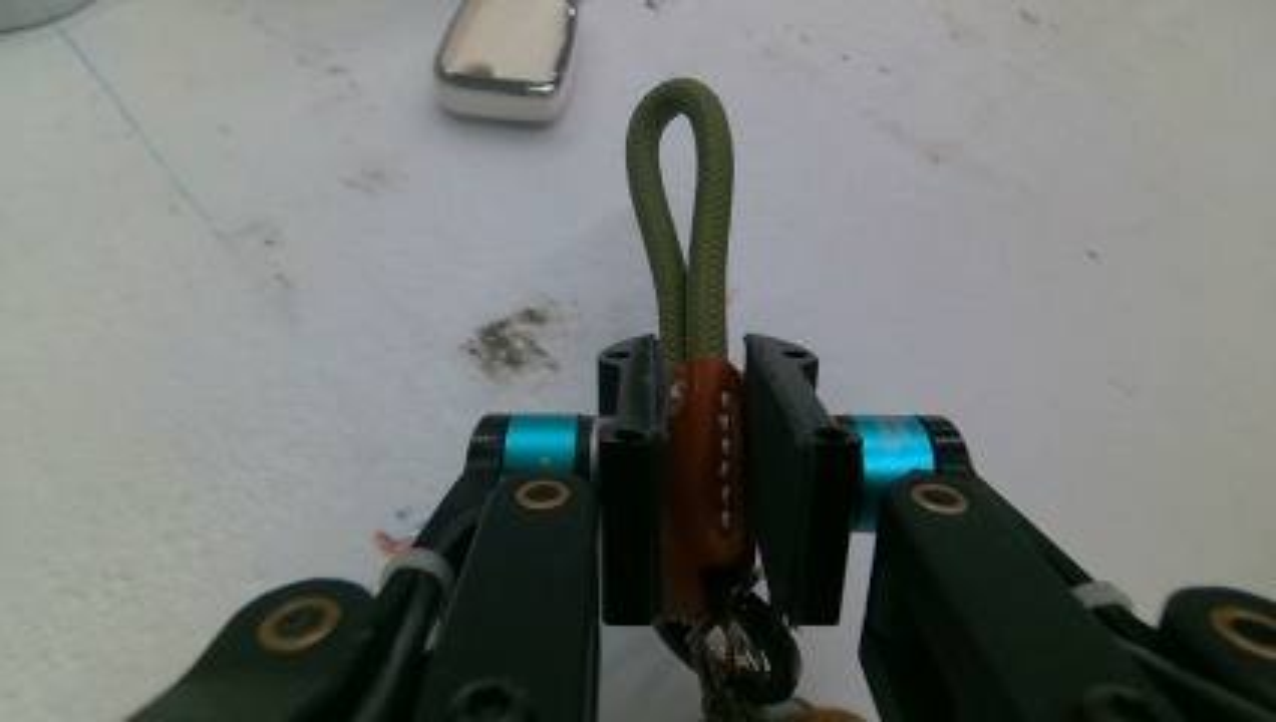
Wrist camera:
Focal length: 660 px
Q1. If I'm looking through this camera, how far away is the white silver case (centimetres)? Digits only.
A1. 19.8

